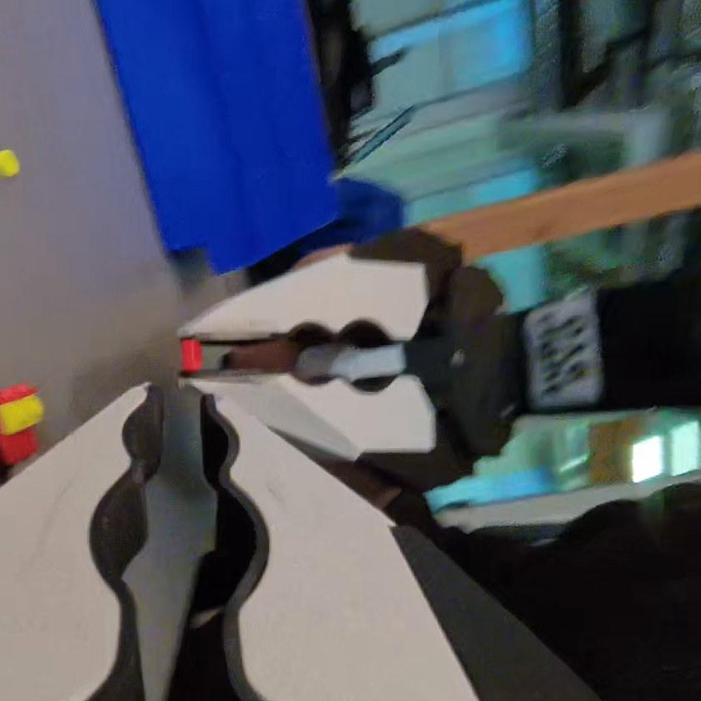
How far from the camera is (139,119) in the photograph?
382mm

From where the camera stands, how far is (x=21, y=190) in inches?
8.72

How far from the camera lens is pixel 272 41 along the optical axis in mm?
370

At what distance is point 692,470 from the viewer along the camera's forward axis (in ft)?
13.527

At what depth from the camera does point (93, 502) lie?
9.0cm

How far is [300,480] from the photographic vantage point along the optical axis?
10.3 cm
